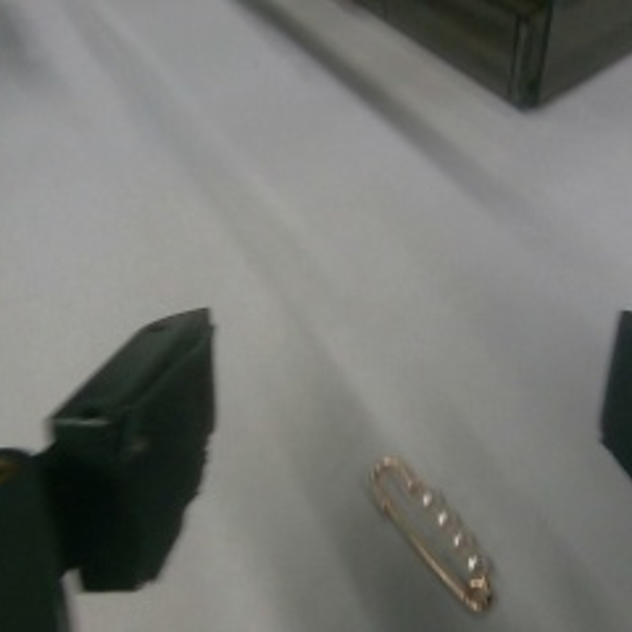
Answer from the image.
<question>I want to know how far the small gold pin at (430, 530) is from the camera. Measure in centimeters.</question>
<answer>13.1 centimeters</answer>
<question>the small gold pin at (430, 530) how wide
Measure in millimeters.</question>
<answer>12 millimeters</answer>
